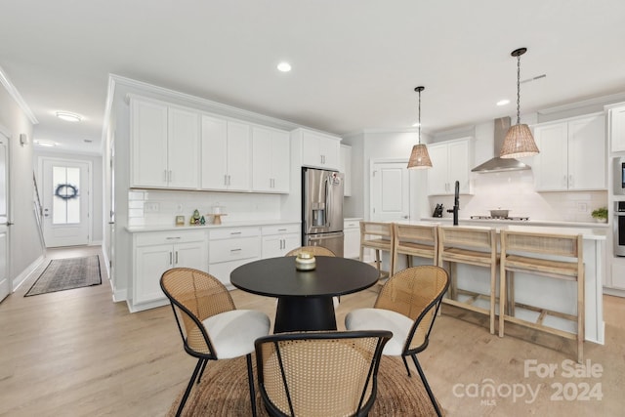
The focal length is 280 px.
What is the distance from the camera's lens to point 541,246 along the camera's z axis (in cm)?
218

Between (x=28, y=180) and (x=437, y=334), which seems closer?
(x=437, y=334)

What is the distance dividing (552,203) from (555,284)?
261 centimetres

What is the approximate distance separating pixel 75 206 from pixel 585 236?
10.2 meters

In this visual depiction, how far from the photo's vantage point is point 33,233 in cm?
507

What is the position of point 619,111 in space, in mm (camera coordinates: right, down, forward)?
(3780, -1190, 3426)

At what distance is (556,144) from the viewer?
407cm

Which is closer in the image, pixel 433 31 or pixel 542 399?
pixel 542 399

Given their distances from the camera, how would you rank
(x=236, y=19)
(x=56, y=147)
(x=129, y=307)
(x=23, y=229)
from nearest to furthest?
(x=236, y=19) → (x=129, y=307) → (x=23, y=229) → (x=56, y=147)

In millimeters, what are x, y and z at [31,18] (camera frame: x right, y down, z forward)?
(-2234, -1515, 2215)

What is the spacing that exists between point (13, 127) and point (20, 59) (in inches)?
60.4

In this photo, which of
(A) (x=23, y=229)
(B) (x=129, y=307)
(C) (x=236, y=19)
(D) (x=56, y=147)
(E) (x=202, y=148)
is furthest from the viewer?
(D) (x=56, y=147)

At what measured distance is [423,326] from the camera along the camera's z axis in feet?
5.10

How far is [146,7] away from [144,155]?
159 centimetres

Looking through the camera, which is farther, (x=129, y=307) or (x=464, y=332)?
(x=129, y=307)

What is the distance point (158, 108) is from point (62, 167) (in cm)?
638

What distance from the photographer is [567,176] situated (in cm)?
399

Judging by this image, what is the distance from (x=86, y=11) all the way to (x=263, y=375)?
2.86 metres

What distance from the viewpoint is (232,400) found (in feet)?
5.36

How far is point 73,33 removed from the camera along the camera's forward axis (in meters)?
2.41

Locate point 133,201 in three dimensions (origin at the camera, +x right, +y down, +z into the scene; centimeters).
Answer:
(-221, -8, 343)

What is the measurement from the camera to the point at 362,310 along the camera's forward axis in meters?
1.75

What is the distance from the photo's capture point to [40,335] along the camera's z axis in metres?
2.47
